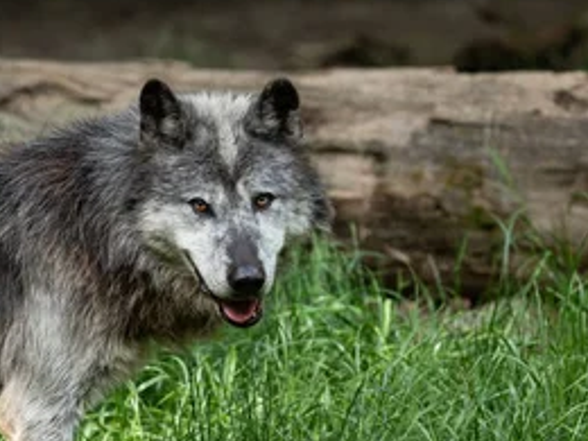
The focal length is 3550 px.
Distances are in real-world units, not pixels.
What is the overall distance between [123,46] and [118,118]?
11.4 metres

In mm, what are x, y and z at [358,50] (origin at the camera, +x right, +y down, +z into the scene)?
(381, -1004, 21112)

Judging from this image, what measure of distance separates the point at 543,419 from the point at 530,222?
3.34m

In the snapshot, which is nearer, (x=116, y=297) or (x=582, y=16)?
(x=116, y=297)

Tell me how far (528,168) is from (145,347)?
138 inches

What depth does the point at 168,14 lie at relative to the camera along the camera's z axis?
76.5 feet

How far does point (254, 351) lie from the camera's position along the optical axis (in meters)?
12.6

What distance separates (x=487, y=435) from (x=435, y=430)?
0.62 metres

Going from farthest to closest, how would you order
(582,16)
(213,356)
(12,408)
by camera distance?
(582,16) > (213,356) > (12,408)

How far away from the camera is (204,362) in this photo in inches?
478

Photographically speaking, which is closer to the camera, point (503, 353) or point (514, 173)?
point (503, 353)

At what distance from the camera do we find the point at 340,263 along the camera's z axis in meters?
13.8

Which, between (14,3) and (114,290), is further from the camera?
(14,3)

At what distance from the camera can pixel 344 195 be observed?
14.1 metres

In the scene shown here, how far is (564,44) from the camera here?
2123 centimetres

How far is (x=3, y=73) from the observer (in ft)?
49.2

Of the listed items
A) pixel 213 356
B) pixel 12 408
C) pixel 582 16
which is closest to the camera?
pixel 12 408

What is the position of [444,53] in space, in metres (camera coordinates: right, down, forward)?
(0.93, -1.04, 22.18)

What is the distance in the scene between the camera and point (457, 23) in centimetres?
2320

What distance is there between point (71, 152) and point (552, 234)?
11.0 ft

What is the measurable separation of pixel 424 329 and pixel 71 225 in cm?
282

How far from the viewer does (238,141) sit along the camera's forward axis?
33.9ft

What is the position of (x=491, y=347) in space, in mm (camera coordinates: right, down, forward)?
(656, 420, 11819)
